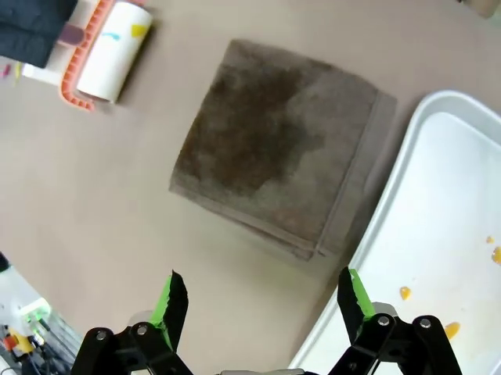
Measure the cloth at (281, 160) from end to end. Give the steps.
Real size ≈ 16.3 cm
Opposite edges: (253, 228), (324, 62)
Size in pixels = √((324 − 253)² + (228 − 62)²) = 181 px
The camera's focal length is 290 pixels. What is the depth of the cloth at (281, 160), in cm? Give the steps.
Depth = focal length × real size ÷ size in pixels = 290 × 16.3 ÷ 181 = 26.1 cm
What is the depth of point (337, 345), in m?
0.25
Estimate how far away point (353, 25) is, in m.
0.23
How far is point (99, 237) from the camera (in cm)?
31.1
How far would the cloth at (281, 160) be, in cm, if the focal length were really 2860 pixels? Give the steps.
Depth = focal length × real size ÷ size in pixels = 2860 × 16.3 ÷ 181 = 257.6 cm
